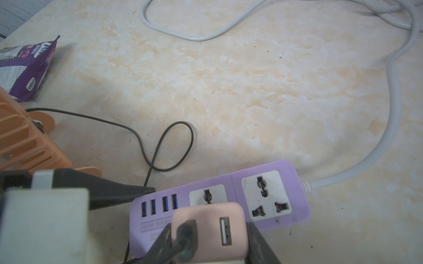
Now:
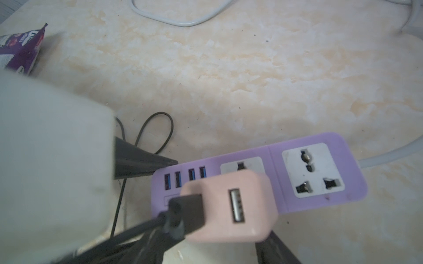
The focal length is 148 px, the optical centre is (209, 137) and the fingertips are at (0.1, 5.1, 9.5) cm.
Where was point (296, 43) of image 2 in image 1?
[310, 61]
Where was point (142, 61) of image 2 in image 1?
[155, 75]
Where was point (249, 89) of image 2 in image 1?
[265, 105]
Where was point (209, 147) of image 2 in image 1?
[226, 165]
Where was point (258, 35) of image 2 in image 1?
[271, 52]
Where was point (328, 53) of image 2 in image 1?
[342, 71]
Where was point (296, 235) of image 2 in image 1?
out of view
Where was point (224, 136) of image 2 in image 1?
[241, 153]
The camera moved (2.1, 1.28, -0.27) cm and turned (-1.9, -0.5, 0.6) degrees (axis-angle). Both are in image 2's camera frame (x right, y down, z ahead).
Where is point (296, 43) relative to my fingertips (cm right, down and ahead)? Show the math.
Same point in image 1: (310, 61)
Lens distortion: small
Corrected for the turn = (310, 61) rotated by (1.9, 0.5, -0.6) degrees = (313, 53)
Parallax in x = 313 - 296 = 17 px
Pixels from centre = 313 - 209 = 104 px
Depth = (focal length * move right - pixels from centre * move ahead) / parallax = (148 * 2.1 - 104 * (-0.27)) / 17 = (310.8 - (-28.08)) / 17 = 338.88 / 17 = 19.9 cm
Right of the camera ≈ 11.7 cm
Down from the camera ≈ -11.8 cm
Offset = (right, down, depth) - fingertips = (11.7, -11.8, 19.9) - (0.1, 5.1, 9.5) = (11.6, -16.9, 10.4) cm
Between the fingers? no
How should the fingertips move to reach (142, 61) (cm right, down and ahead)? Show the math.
Same point in image 1: (155, 75)
Lens distortion: small
Corrected for the turn = (155, 75) rotated by (1.9, 0.5, -0.6) degrees = (155, 70)
Parallax in x = 155 - 142 = 13 px
Pixels from centre = 155 - 209 = -54 px
Depth = (focal length * move right - pixels from centre * move ahead) / parallax = (148 * 2.1 - (-54) * (-0.27)) / 13 = (310.8 - 14.58) / 13 = 296.22 / 13 = 22.8 cm
Right of the camera ≈ -10.3 cm
Down from the camera ≈ -11.0 cm
Offset = (right, down, depth) - fingertips = (-10.3, -11.0, 22.8) - (0.1, 5.1, 9.5) = (-10.4, -16.1, 13.3) cm
Between the fingers? no
